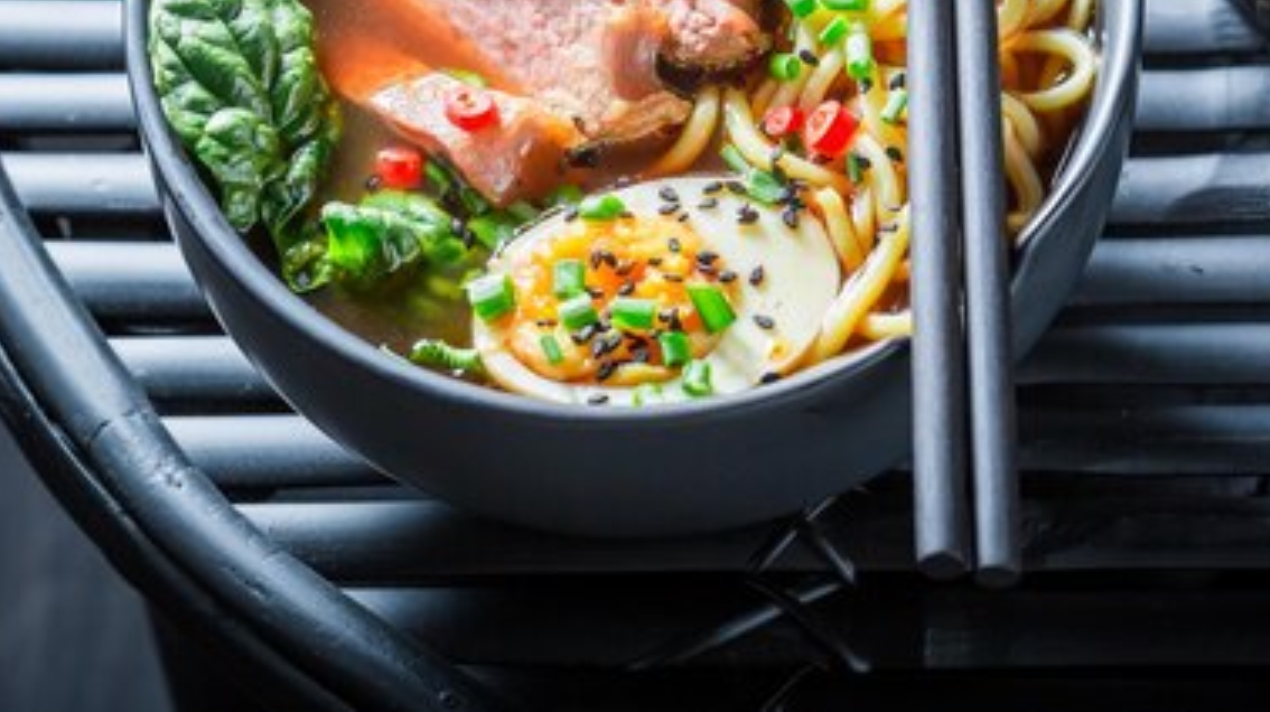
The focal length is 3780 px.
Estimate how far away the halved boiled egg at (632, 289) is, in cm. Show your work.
Edge pixels: (470, 310), (843, 277)
Physical span ≈ 6.2 cm
Span in pixels = √((843 − 470)² + (310 − 277)²) = 374 px
Depth = focal length × physical span / span in pixels = 3780 × 6.2 / 374 = 62.7 cm
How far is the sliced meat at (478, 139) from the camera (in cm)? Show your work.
Edge pixels: (392, 81), (553, 184)
Physical span ≈ 3.3 cm
Span in pixels = √((553 − 392)² + (184 − 81)²) = 191 px
Depth = focal length × physical span / span in pixels = 3780 × 3.3 / 191 = 65.3 cm
